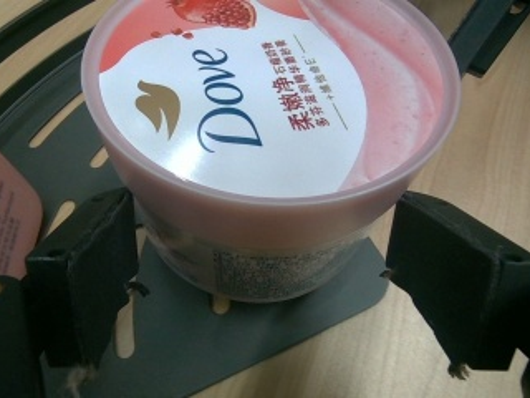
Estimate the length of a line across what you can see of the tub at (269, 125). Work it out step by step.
Actual size ≈ 6.4 cm
Opposite edges: (108, 150), (436, 150)
Size in the image = 436 - 108 = 328 px
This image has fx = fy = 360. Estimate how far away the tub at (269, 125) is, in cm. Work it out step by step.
Distance = focal length × actual size / size in the image = 360 × 6.4 / 328 = 7.0 cm
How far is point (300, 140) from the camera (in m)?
0.070
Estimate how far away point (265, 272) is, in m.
0.089
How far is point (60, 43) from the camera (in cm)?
23.3
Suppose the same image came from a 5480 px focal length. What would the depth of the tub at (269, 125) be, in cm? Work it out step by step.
Distance = focal length × actual size / size in the image = 5480 × 6.4 / 328 = 106.9 cm
